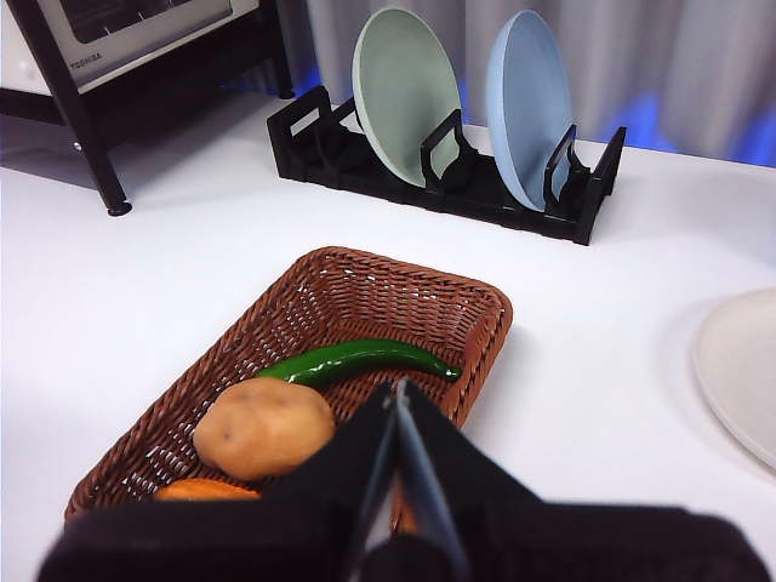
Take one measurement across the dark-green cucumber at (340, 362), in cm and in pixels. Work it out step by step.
Physical size ≈ 13.2 cm
Edges: (269, 366), (438, 358)
Size in pixels = √((438 - 269)² + (366 - 358)²) = 169 px
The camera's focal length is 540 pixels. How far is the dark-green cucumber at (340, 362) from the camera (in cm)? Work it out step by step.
Depth = focal length × physical size / size in pixels = 540 × 13.2 / 169 = 42.2 cm
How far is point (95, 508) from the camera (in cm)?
33.3
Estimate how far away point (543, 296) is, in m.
0.534
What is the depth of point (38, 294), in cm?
58.3
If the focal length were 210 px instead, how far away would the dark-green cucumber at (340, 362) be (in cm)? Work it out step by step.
Depth = focal length × physical size / size in pixels = 210 × 13.2 / 169 = 16.4 cm
